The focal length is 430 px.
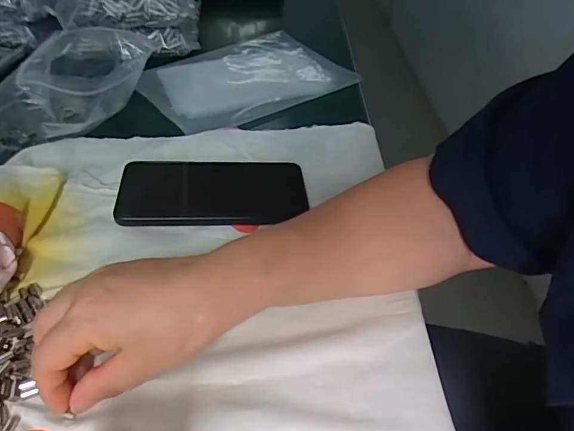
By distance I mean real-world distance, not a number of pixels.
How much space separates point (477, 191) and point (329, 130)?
244mm

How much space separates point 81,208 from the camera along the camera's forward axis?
0.38 metres

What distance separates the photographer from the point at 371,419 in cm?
25.3

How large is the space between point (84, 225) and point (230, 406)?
203 mm

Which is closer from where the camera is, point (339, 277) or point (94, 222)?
point (339, 277)

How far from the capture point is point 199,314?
0.752 ft

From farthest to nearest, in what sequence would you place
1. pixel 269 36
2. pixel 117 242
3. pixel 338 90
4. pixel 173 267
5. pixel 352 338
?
pixel 269 36 → pixel 338 90 → pixel 117 242 → pixel 352 338 → pixel 173 267

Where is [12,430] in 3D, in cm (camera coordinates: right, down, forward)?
(-15.3, 12.0, 23.9)

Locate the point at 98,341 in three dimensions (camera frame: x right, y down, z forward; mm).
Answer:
(-98, 65, 221)

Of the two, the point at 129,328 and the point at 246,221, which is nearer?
the point at 129,328

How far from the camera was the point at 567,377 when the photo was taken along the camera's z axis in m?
0.23

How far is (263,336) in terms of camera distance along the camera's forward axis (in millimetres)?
289

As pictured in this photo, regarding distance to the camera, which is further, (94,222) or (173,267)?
(94,222)

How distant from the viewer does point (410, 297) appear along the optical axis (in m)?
0.32

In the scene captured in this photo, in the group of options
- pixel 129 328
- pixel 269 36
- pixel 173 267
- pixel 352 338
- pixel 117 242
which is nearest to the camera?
pixel 129 328

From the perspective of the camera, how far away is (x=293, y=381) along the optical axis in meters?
0.27

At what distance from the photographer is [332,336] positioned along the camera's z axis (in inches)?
11.38

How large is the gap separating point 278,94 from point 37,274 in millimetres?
344

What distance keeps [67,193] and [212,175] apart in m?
0.13

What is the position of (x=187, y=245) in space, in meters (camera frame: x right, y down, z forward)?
(-0.082, 0.024, 0.352)

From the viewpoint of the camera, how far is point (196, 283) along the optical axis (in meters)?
0.23

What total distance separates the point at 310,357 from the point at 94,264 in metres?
0.18

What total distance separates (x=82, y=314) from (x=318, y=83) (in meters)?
0.44
